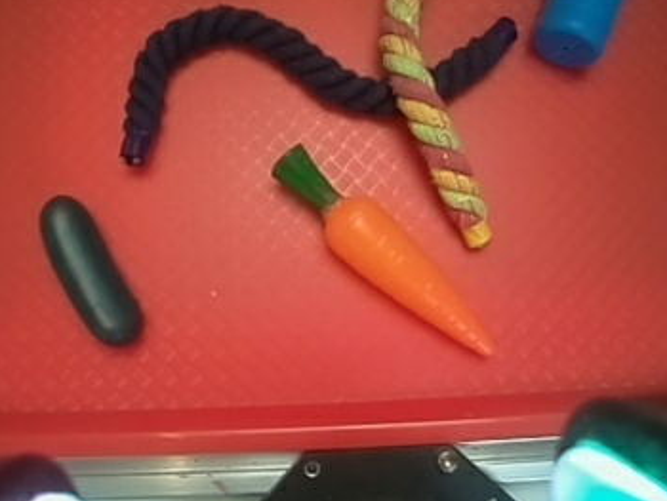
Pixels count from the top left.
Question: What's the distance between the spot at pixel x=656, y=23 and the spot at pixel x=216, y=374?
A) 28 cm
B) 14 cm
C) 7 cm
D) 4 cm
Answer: A) 28 cm

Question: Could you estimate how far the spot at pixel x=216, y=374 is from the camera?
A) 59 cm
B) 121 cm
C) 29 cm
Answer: C) 29 cm

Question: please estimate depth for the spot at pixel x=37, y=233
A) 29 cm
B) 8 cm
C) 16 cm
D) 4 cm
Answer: A) 29 cm

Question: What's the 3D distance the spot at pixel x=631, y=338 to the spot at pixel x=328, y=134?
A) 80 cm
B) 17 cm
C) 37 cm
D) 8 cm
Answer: B) 17 cm

